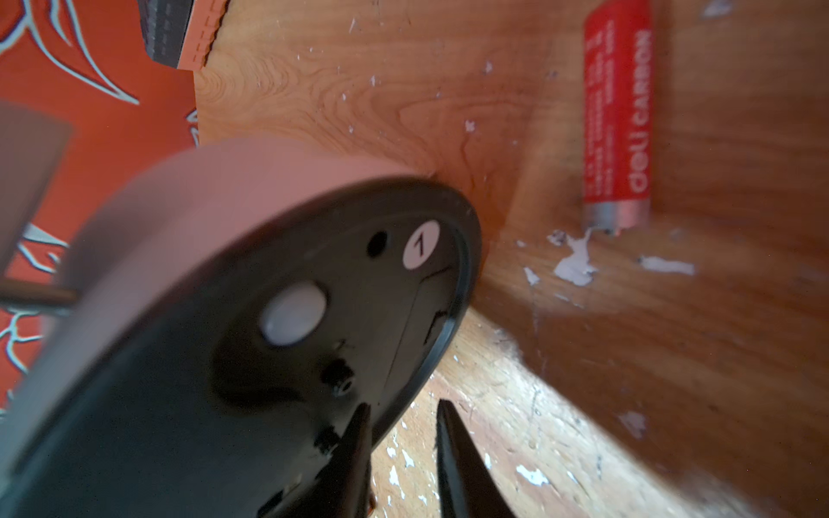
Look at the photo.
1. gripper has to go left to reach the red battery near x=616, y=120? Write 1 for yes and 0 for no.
0
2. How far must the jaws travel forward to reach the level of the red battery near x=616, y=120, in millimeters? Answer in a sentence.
In the gripper's forward direction, the gap from the tips to the red battery near x=616, y=120 measures 10 millimeters.
